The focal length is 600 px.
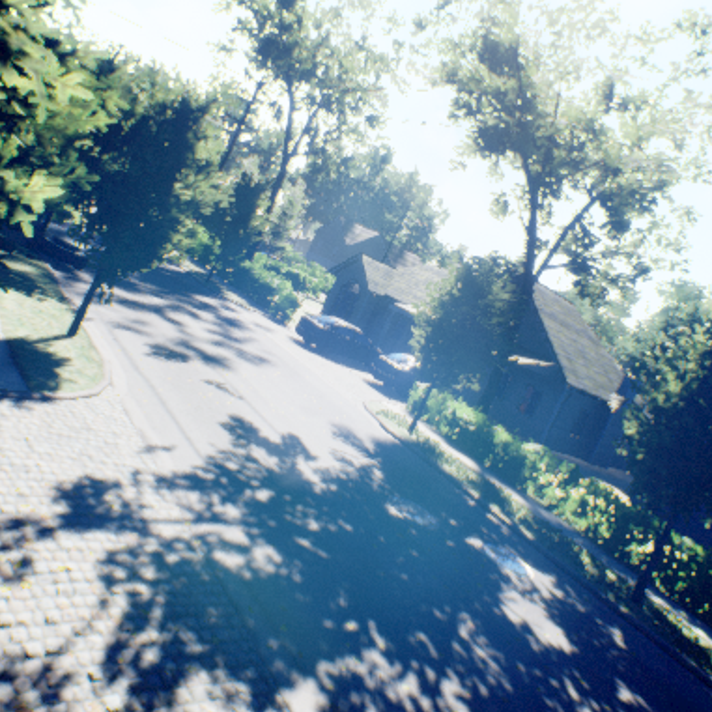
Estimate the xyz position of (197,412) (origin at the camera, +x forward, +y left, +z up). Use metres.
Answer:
(12.96, 3.31, -1.10)

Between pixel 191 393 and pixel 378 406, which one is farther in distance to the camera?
pixel 378 406

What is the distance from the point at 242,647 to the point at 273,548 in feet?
7.55

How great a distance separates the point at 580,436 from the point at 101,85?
29.0 meters

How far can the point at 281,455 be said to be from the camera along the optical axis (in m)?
12.8

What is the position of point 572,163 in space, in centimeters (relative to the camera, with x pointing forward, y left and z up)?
(1708, -651, 579)

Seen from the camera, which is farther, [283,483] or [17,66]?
[283,483]

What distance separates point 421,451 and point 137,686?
1288cm

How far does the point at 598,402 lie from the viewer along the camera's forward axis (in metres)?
31.8

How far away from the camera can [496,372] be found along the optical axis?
74.6ft

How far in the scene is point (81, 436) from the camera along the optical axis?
31.4 feet

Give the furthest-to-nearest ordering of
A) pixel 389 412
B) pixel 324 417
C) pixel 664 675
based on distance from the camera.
pixel 389 412, pixel 324 417, pixel 664 675

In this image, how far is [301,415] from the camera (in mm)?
16313

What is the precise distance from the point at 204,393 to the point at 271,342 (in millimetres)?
10034

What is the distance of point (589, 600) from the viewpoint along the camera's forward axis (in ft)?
42.5

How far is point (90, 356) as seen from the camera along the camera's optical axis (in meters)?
13.0

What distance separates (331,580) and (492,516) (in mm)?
7581

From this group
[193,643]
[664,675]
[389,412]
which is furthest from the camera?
[389,412]

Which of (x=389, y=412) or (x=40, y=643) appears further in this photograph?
(x=389, y=412)

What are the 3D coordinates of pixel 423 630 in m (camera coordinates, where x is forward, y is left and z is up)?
(8.82, -0.96, -3.74)

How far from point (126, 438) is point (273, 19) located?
32.5m

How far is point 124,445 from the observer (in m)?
9.93

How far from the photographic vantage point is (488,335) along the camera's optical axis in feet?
59.7
